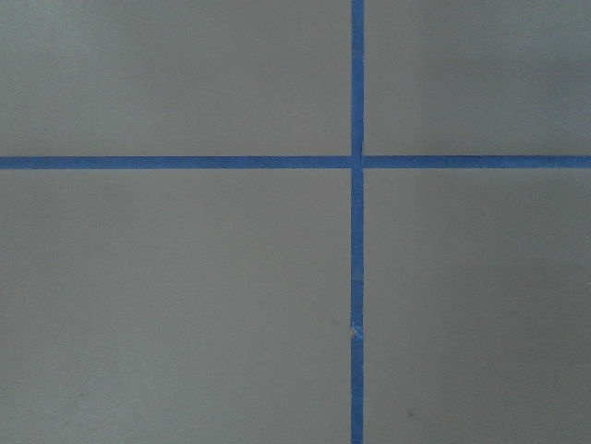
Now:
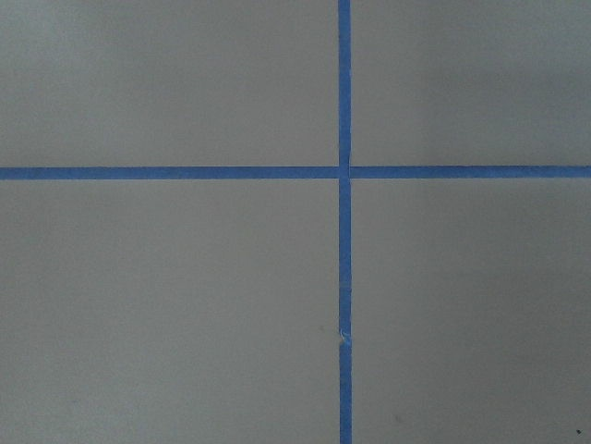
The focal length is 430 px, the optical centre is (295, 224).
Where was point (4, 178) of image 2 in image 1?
[9, 168]
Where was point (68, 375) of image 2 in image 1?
[75, 367]
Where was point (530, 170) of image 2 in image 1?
[547, 160]
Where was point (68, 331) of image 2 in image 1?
[75, 323]
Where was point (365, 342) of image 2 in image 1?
[377, 335]
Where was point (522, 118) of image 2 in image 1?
[539, 107]
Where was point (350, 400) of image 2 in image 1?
[362, 394]
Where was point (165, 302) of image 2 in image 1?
[174, 293]
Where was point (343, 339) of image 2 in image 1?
[354, 333]
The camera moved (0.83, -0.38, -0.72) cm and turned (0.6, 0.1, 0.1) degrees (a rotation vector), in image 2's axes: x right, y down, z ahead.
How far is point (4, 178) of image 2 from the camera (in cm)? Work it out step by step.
Same point in image 1: (9, 168)
Lens distortion: small
Without the rotation = (9, 168) rotated by (-0.6, -0.1, -0.1) degrees = (8, 173)
Shift in y = 173 − 178 = -5 px, too small to triangulate
Estimated depth ≈ 35.1 cm
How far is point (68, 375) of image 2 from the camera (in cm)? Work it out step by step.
Same point in image 1: (75, 367)
Lens distortion: small
Without the rotation = (75, 367) rotated by (-0.6, -0.1, -0.1) degrees = (74, 373)
Shift in x = 74 − 68 = 6 px, too small to triangulate
Estimated depth ≈ 35.5 cm
